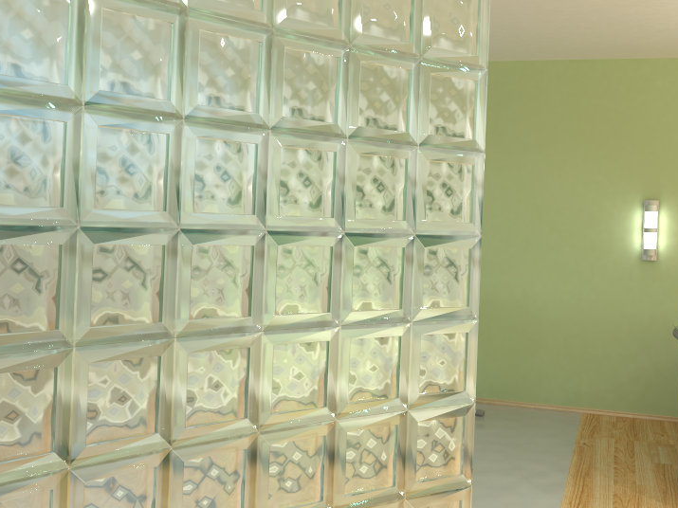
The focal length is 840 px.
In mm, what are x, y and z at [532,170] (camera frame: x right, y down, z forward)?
(1950, -845, 8383)

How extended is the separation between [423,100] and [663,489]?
498 centimetres

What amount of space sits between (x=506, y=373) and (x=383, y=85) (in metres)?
7.06

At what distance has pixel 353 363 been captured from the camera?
6.01 feet

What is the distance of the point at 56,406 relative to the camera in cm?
140

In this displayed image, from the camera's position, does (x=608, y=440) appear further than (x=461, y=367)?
Yes

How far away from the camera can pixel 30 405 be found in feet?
4.51

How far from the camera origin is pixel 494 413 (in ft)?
26.7

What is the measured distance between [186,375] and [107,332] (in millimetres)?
185

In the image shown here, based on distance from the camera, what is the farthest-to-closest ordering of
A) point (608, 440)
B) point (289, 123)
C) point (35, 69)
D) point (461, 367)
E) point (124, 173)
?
point (608, 440) > point (461, 367) > point (289, 123) > point (124, 173) > point (35, 69)

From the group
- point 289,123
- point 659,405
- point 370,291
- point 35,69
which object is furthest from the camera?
point 659,405

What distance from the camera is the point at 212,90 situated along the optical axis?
1.58 metres

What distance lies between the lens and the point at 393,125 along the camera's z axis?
73.2 inches

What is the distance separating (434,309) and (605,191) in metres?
6.71

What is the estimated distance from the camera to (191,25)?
5.04 ft

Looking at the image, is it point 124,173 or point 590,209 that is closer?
point 124,173

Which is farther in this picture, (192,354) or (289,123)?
(289,123)

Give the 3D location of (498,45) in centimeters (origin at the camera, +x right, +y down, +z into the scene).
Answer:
(148, -194, 770)

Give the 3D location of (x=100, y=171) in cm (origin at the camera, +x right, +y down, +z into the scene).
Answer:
(-40, -14, 143)

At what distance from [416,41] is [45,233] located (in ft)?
3.08

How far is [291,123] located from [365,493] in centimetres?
82

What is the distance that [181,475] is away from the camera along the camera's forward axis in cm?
158

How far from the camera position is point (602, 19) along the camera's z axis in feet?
21.6
